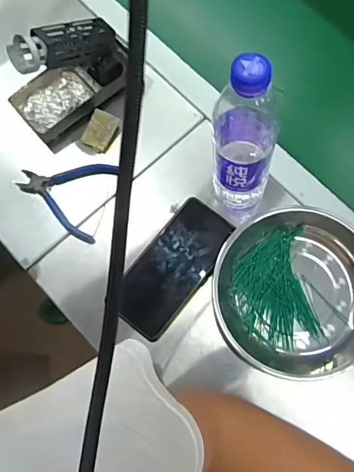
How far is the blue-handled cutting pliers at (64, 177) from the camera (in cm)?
51.7
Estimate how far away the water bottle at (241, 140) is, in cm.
40.8
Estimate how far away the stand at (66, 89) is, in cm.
50.6
